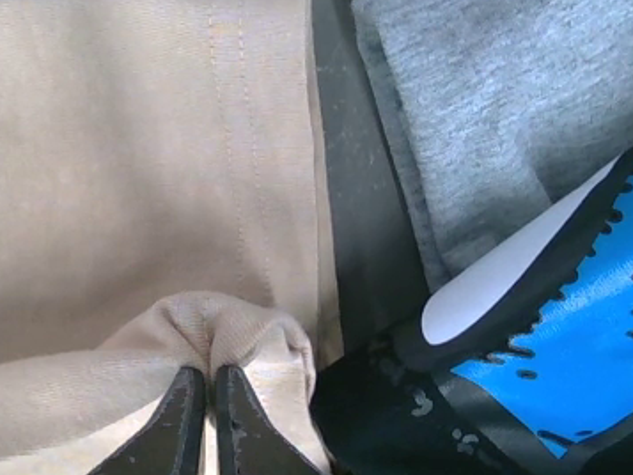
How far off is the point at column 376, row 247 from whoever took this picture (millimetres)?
203 mm
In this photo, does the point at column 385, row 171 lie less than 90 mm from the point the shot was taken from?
no
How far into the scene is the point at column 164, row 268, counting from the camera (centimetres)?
19.2 cm
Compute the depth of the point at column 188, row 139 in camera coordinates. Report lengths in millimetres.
181 mm
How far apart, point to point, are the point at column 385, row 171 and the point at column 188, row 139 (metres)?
0.055 m
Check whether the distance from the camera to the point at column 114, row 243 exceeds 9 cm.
yes
